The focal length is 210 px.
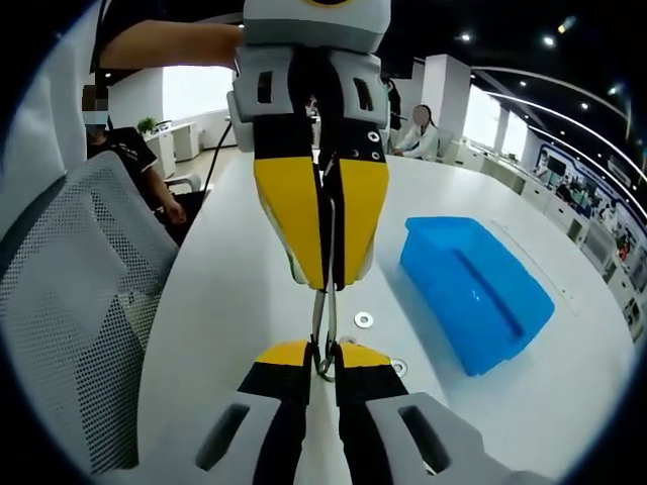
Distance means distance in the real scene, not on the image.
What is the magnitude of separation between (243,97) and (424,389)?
20.6 centimetres

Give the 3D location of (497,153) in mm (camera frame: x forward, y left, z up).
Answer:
(3598, -4274, 2336)

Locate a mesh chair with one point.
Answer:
(72, 333)

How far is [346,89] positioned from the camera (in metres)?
0.080

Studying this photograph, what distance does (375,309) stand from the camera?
0.181 meters

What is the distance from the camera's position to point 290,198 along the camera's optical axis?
6.9 cm

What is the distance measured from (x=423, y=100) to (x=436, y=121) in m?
0.636

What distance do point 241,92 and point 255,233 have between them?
0.200 metres

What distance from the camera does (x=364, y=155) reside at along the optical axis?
7.7 cm

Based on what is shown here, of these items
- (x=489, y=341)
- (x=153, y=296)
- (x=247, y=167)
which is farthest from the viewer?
(x=247, y=167)

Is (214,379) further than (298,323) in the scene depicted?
No

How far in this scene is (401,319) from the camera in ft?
0.568

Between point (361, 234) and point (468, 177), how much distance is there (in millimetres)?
847

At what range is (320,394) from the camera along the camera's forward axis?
0.119 meters

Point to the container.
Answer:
(476, 287)

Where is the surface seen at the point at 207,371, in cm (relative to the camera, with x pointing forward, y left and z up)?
(11.9, 8.5, -9.0)

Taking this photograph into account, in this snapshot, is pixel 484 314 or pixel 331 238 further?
pixel 484 314

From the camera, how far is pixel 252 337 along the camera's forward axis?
0.149 meters

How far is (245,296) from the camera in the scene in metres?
0.180
